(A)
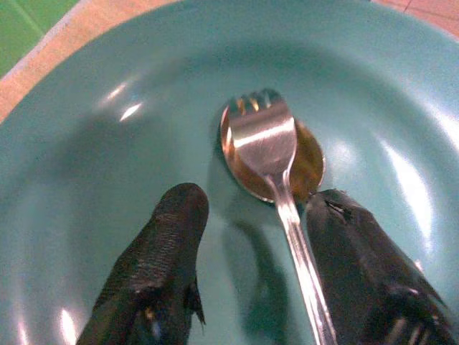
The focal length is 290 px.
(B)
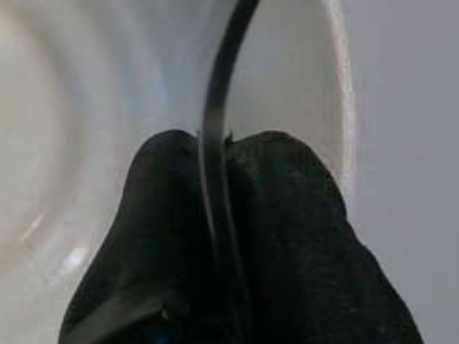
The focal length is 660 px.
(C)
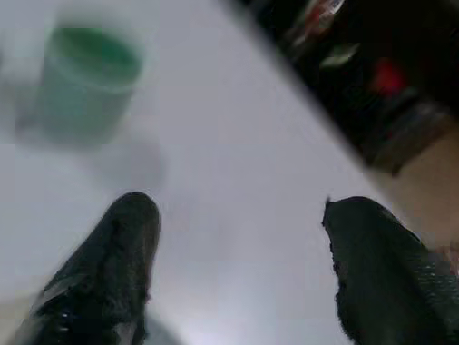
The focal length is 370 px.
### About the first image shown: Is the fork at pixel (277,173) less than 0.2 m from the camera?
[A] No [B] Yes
B

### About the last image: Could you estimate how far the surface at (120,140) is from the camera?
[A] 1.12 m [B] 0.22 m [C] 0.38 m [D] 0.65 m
C

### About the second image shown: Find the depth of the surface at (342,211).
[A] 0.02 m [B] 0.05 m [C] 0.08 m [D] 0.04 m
C

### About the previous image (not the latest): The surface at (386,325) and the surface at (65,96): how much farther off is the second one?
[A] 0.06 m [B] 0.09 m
B

